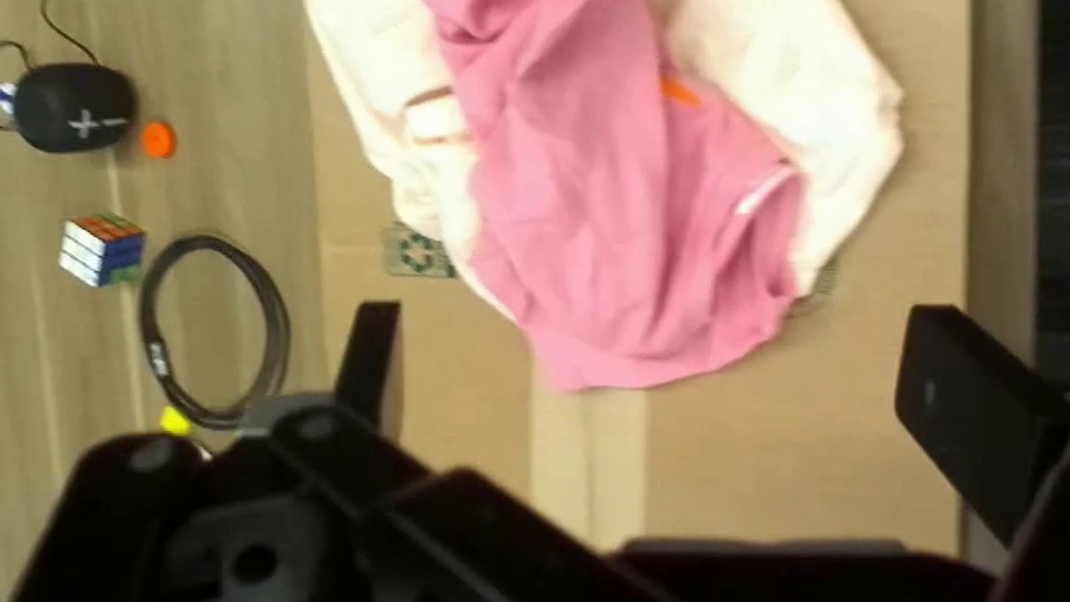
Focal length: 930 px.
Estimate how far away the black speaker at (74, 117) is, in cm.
97.1
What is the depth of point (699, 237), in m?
0.42
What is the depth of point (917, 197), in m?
0.41
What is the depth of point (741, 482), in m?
0.47
